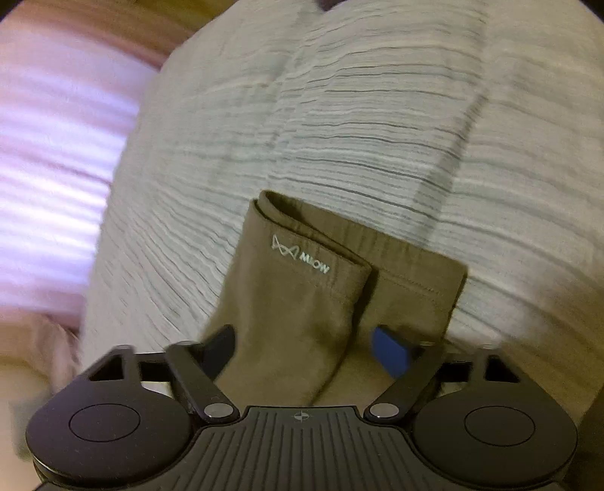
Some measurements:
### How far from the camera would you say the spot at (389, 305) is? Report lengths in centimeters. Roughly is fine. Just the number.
18

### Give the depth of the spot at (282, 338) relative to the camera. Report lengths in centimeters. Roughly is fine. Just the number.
22

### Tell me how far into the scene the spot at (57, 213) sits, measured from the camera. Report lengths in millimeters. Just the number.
1248

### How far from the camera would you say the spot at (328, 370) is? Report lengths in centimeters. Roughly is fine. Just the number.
19

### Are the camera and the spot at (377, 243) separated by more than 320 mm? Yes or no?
No

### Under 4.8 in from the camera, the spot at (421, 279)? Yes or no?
No

